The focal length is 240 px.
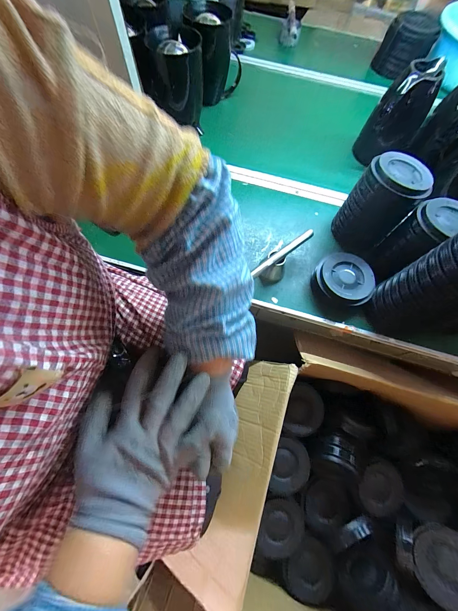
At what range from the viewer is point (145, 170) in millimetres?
176

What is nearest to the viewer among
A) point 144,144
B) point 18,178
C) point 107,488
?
point 18,178

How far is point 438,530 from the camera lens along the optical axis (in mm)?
495

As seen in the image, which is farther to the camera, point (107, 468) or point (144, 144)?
point (107, 468)

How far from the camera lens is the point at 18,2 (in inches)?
4.70

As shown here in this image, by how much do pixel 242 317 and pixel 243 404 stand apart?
13.49 inches

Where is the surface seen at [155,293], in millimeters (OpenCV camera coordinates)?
(-124, -21, 402)

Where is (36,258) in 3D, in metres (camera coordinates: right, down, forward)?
(-0.145, -0.036, 0.180)

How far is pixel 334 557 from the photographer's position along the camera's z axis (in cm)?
54.1

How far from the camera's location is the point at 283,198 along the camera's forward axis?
0.626 metres

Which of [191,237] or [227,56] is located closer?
[191,237]

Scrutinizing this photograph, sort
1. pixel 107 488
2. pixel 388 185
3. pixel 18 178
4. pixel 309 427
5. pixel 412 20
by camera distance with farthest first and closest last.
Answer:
1. pixel 412 20
2. pixel 309 427
3. pixel 388 185
4. pixel 107 488
5. pixel 18 178

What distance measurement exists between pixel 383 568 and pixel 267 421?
0.402 m

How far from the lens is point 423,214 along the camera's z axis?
1.570ft

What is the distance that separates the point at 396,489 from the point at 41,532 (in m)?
0.698

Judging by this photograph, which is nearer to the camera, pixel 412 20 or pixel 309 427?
pixel 309 427

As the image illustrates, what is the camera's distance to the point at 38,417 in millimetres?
187

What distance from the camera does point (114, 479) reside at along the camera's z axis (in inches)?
8.27

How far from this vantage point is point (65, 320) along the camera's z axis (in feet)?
0.688

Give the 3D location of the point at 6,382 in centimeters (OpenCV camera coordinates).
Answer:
(-14.2, 4.9, 15.3)

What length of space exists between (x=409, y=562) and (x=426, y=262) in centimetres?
60.1

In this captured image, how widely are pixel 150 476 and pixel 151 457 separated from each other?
1.6cm

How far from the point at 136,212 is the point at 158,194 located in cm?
2.3
